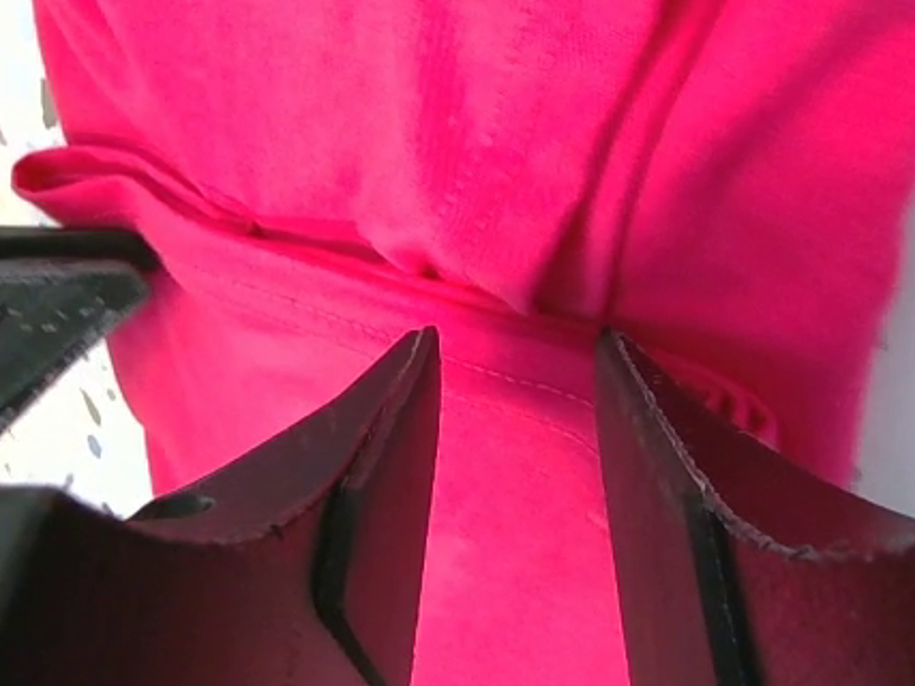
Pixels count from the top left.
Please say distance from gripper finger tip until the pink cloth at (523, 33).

5.6 centimeters

